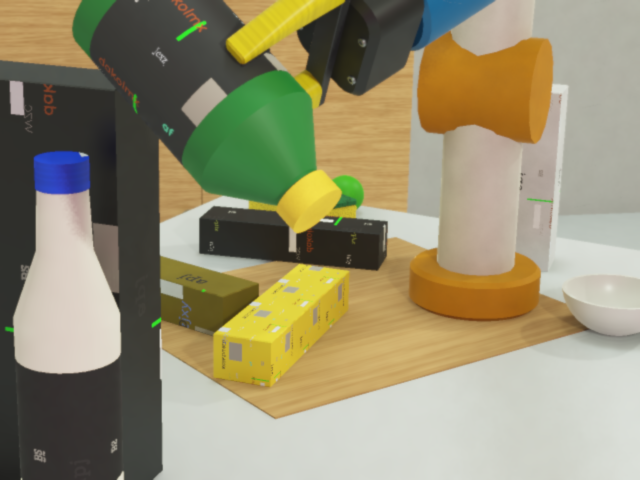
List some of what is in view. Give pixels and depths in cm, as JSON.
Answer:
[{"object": "bottle", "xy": [211, 101], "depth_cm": 63.0}]

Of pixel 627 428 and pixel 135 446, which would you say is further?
pixel 627 428

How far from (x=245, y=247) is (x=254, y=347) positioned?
310 millimetres

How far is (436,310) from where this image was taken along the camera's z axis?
1173 millimetres

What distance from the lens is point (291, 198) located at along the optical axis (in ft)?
2.084

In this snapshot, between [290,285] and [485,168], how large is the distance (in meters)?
0.194

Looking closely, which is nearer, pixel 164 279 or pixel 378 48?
pixel 378 48

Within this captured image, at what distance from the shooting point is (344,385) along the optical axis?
40.41 inches

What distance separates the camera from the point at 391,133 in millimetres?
2787

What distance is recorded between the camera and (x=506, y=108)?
1.115 metres

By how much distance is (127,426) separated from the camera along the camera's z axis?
2.722 feet

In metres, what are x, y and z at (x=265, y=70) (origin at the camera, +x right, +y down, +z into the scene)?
(-0.026, -0.081, 0.640)

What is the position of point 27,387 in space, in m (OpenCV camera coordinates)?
(-0.165, 0.083, 0.759)

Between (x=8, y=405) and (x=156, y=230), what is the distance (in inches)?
5.77

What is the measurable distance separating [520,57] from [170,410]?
0.411 m

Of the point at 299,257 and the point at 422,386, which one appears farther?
the point at 299,257

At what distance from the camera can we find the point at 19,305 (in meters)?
0.758

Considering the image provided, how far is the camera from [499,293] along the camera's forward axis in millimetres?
1156
